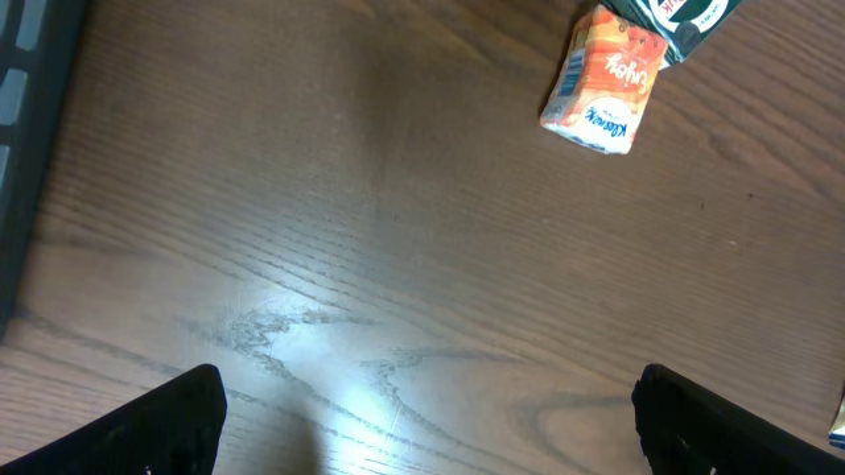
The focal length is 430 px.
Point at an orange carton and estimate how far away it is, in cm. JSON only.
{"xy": [594, 111], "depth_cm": 25.1}
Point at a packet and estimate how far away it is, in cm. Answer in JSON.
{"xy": [684, 20], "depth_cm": 25.4}
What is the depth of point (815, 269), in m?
0.331
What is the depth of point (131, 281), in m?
0.256
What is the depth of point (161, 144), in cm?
24.8
